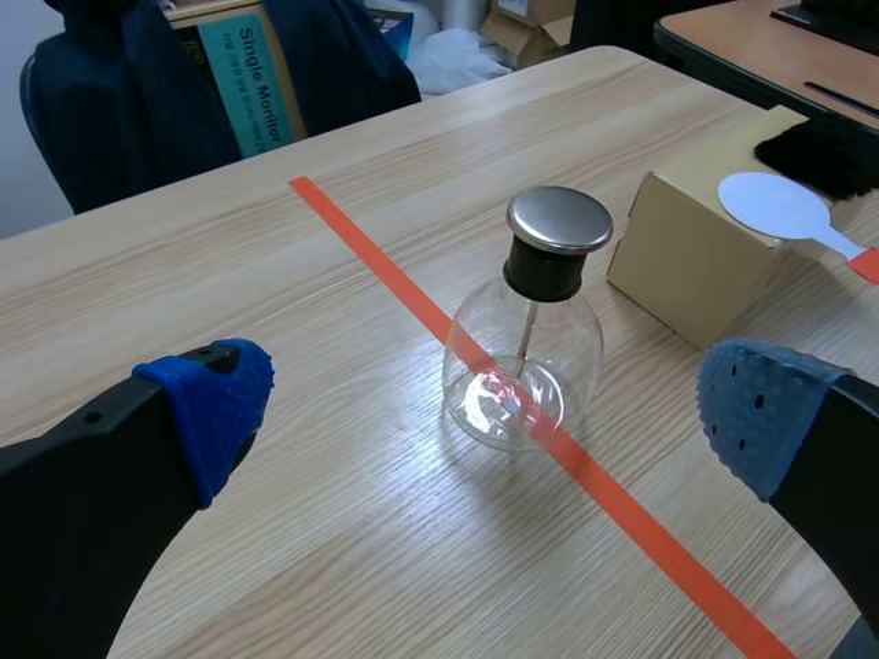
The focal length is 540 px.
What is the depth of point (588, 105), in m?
0.63
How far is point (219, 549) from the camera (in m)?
0.30
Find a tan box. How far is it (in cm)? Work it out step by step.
Position in the image: (694, 267)
Endpoints: (673, 161), (772, 274)
Apparent size = sqrt((772 - 673)^2 + (274 - 161)^2) = 150 px
Real size ≈ 10.0 cm
Depth = focal length * real size / apparent size = 540 * 10.0 / 150 = 36.0 cm
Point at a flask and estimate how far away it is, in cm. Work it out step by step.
Position in the image: (536, 330)
Endpoints: (458, 309), (599, 326)
Apparent size = sqrt((599 - 458)^2 + (326 - 309)^2) = 142 px
Real size ≈ 7.9 cm
Depth = focal length * real size / apparent size = 540 * 7.9 / 142 = 30.0 cm
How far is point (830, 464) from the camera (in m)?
0.08
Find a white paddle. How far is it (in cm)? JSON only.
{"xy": [767, 202], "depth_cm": 34.4}
